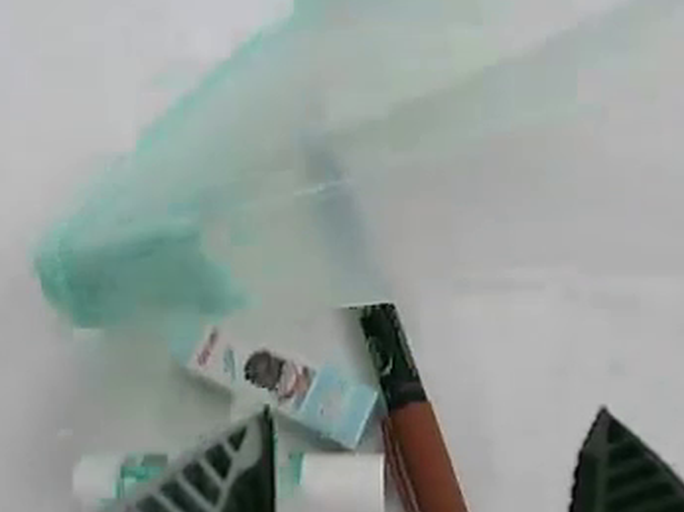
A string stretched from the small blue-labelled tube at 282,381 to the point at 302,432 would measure 1.6 cm.
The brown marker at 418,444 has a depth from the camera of 23.3 cm.
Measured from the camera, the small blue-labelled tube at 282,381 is 24.0 cm away.
